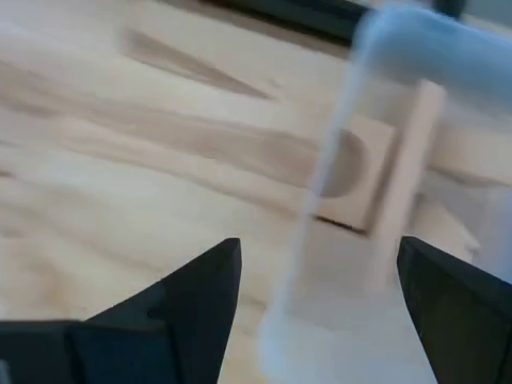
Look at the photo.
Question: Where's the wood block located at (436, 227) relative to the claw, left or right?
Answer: right

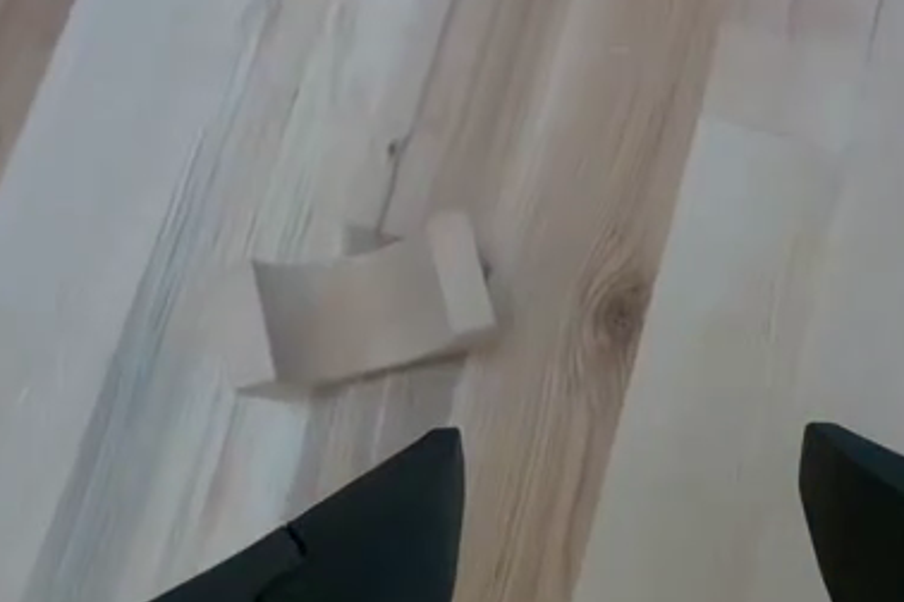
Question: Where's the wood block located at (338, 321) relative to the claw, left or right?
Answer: left

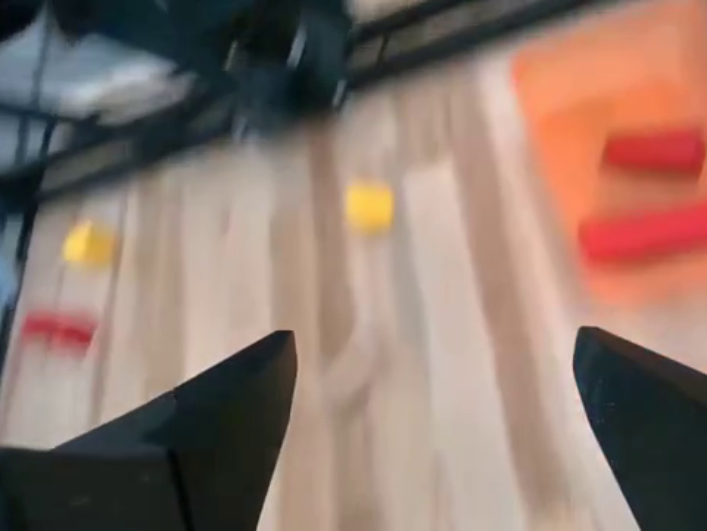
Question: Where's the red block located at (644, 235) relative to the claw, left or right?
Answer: right

